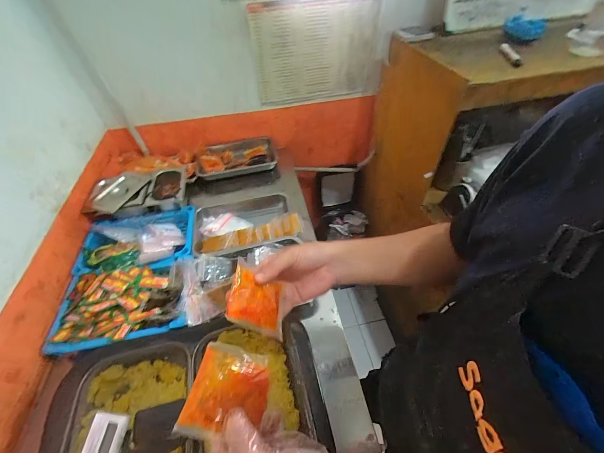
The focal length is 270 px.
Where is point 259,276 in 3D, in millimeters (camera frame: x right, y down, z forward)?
(-56, 66, 359)

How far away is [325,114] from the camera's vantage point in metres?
1.04

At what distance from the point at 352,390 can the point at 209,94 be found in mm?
1336

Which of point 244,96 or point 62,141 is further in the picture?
point 244,96

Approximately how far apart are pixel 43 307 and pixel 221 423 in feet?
2.03

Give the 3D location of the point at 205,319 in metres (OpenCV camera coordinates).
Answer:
(-0.218, 0.210, 0.619)

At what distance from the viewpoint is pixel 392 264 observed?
40.3 cm

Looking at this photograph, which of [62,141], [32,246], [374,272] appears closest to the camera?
[374,272]

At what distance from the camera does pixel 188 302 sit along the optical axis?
0.64m

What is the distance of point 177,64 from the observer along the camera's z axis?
1165 millimetres

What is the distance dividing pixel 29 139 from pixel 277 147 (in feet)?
2.51

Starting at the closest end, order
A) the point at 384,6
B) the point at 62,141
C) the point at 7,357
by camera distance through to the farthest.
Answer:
the point at 7,357 < the point at 62,141 < the point at 384,6

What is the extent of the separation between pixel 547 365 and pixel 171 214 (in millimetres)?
885

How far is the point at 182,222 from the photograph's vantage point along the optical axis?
87.9 centimetres

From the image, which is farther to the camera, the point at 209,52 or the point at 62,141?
the point at 209,52

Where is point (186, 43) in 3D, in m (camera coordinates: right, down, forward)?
(-0.448, -0.710, 1.061)

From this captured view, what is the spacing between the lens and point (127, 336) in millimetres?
607

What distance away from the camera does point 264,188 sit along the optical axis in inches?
43.00

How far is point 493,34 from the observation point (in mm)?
901

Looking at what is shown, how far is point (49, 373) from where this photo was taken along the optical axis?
62.5 centimetres

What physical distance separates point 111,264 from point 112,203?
0.646 feet

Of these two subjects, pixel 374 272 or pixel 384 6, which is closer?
pixel 374 272

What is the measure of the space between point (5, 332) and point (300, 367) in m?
0.59
